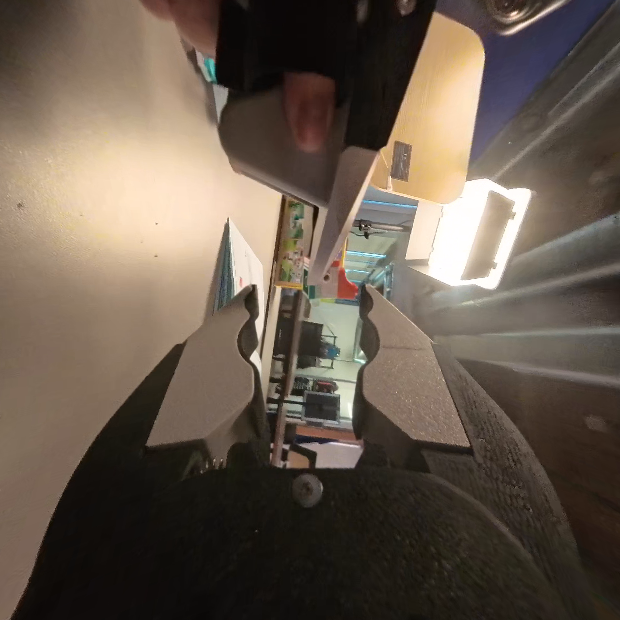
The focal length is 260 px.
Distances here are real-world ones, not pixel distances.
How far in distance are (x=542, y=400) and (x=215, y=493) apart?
364.7 cm

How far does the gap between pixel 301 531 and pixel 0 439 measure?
10.2 centimetres

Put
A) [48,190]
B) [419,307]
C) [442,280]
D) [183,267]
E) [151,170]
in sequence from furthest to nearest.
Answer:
1. [419,307]
2. [442,280]
3. [183,267]
4. [151,170]
5. [48,190]

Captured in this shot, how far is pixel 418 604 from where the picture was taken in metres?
0.04

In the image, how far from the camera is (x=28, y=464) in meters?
0.09

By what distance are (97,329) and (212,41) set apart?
12.1 cm

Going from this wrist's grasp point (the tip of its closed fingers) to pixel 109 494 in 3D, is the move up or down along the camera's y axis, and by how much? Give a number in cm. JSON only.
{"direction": "down", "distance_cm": 5.1}

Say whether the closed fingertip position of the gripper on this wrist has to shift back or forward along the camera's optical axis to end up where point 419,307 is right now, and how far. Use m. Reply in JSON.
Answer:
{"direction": "forward", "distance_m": 4.664}

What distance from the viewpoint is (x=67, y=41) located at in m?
0.09

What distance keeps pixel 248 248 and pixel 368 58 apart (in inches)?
10.35

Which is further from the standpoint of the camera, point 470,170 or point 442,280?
point 470,170

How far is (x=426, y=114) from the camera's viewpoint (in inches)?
20.03

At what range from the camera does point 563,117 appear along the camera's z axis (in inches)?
88.05

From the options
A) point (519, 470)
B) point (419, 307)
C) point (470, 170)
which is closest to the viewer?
point (519, 470)

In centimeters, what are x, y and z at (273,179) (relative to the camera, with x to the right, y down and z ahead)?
(-1.5, -5.3, 10.5)

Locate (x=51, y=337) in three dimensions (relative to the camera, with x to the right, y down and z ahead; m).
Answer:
(-0.093, 0.010, 0.094)

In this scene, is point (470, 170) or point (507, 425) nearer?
point (507, 425)

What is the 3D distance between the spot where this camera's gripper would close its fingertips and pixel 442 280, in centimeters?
56.5

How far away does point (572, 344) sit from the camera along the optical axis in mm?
2024

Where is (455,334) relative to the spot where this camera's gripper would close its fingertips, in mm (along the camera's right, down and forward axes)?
(2086, 359, 3585)

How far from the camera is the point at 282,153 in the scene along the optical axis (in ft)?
0.33

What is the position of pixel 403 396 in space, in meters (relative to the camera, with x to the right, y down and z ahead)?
(0.026, 0.024, 0.073)

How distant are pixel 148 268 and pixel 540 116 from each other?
208.7 cm

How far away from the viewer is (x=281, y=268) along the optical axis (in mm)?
557

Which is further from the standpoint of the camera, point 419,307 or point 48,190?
point 419,307

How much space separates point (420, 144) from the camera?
1.677 feet

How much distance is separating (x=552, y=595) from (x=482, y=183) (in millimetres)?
637
